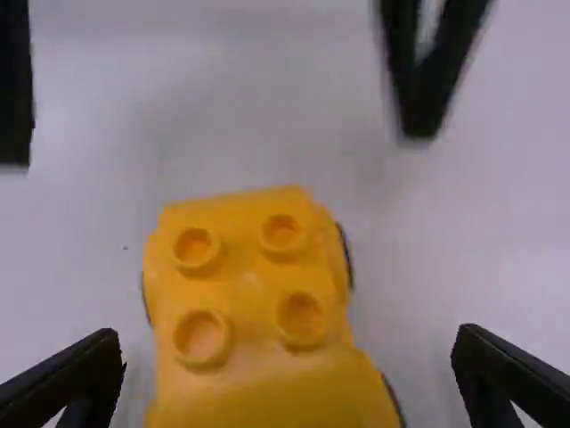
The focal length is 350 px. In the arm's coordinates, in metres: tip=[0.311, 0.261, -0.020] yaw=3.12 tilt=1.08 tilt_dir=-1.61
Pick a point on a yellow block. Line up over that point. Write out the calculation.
Yellow block: pixel (246, 269)
Where the gripper would land: (288, 346)
Offset right in the picture ≈ -0.009 m
Offset up in the picture ≈ 0.007 m
Picture right, in the arm's axes = (cos(yaw), sin(yaw)) = (cos(3.12), sin(3.12)) = (-1.000, 0.022)
Picture up, in the arm's axes = (-sin(yaw), cos(yaw)) = (-0.022, -1.000)
Move = offset right * picture right + offset up * picture up = -0.009 * (-1.000, 0.022) + 0.007 * (-0.022, -1.000) = (0.009, -0.007) m
Target = tip + move = (0.311, 0.261) + (0.009, -0.007) = (0.320, 0.254) m
Length of the move = sqrt(0.009^2 + (-0.007)^2) = 0.011 m
Lined up already (within 0.02 m)? 0.011 < 0.02, so yes
